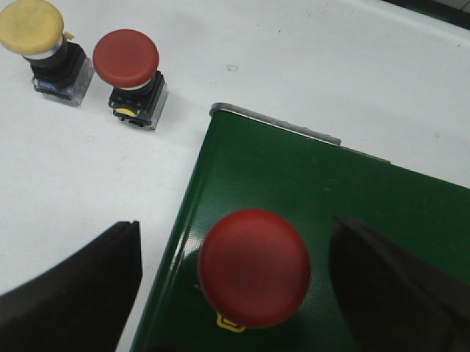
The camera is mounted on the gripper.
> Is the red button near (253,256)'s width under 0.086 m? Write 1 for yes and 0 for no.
1
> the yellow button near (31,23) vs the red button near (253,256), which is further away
the yellow button
